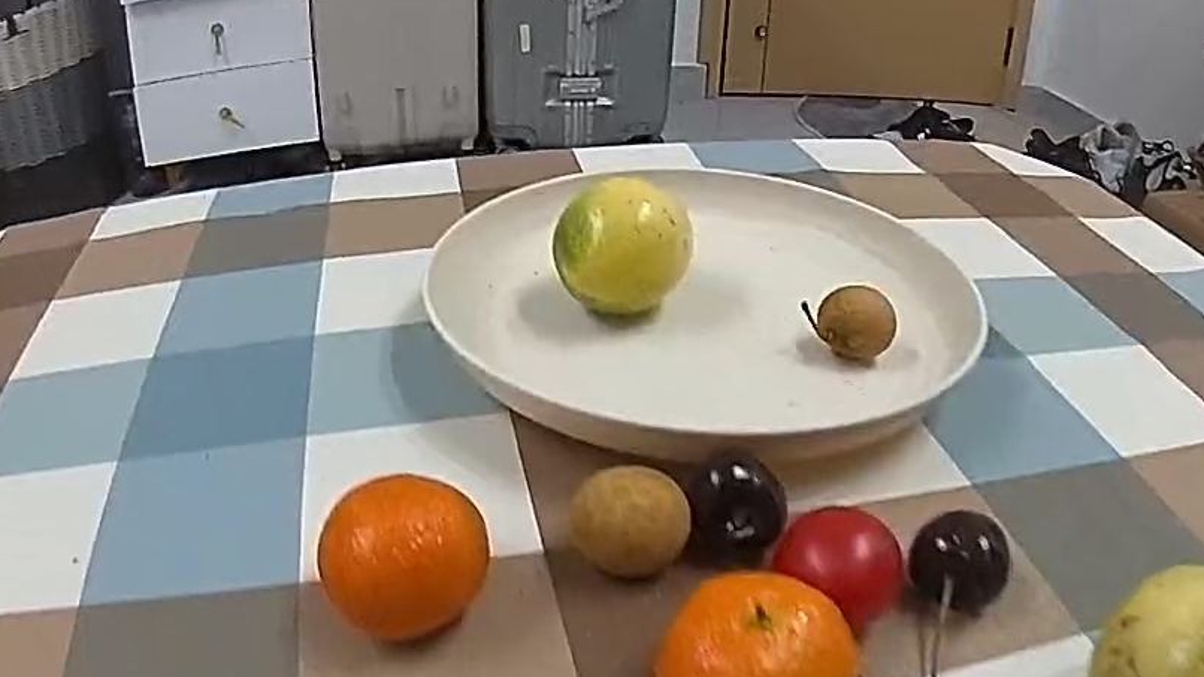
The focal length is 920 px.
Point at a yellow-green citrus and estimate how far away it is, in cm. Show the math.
Pixel: (623, 247)
Opposite edges: (579, 302), (664, 188)
Size in the image = √((664 - 579)² + (302 - 188)²) = 142 px
Actual size ≈ 5.7 cm
Depth = focal length · actual size / size in the image = 920 · 5.7 / 142 = 36.9 cm
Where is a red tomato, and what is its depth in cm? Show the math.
Pixel: (840, 564)
Opposite edges: (794, 520), (898, 600)
Size in the image = √((898 - 794)² + (600 - 520)²) = 131 px
Actual size ≈ 3.6 cm
Depth = focal length · actual size / size in the image = 920 · 3.6 / 131 = 25.3 cm
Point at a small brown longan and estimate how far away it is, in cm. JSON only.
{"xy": [855, 322], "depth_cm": 35.1}
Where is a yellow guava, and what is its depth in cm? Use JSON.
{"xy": [1195, 668], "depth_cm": 18.8}
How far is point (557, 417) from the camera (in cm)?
29.3
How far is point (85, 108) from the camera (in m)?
1.597
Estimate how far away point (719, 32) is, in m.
2.289
